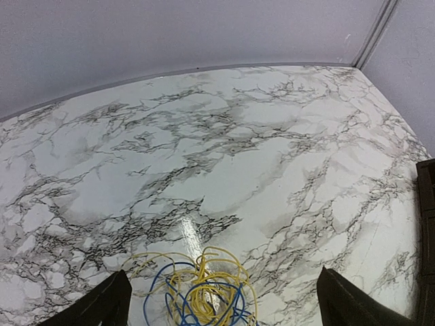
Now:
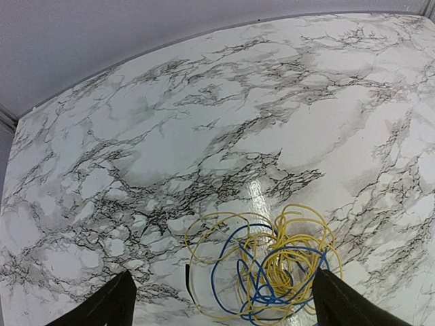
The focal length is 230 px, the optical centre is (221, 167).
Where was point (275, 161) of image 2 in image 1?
[198, 208]
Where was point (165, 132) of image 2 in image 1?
[102, 174]
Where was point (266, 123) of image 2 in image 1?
[192, 173]
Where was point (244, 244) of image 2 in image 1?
[170, 279]
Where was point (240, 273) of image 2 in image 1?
[168, 305]
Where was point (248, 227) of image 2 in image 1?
[173, 265]
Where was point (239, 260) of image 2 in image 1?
[167, 293]
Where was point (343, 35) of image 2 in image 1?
[273, 88]
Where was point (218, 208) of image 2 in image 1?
[147, 247]
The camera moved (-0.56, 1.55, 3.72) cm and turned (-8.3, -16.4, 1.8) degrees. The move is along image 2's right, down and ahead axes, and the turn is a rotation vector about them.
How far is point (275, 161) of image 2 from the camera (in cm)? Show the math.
Match in image 1: (198, 208)
Lens distortion: small
With the camera's turn undone = (198, 208) rotated by (8.3, 16.4, -1.8) degrees = (265, 174)
Parallax in y = 174 - 161 = 13 px
Pixels from centre = 174 - 167 = 7 px
Depth = (focal length * move down - pixels from centre * move ahead) / parallax = (230 * 1.55 - 7 * 3.72) / 13 = (356.5 - 26.04) / 13 = 330.46 / 13 = 25.4 cm
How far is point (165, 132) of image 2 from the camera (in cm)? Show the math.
Match in image 1: (102, 174)
Lens distortion: too large to triangulate
Depth: about 29.9 cm
